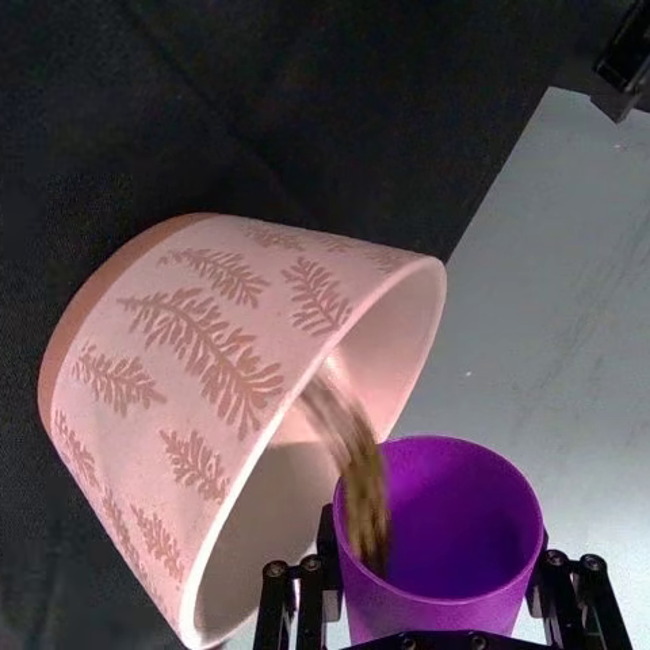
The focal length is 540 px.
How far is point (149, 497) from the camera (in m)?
0.12
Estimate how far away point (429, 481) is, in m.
0.16
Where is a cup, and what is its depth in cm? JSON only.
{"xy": [183, 355], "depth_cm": 12.5}
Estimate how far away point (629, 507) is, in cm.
69.9
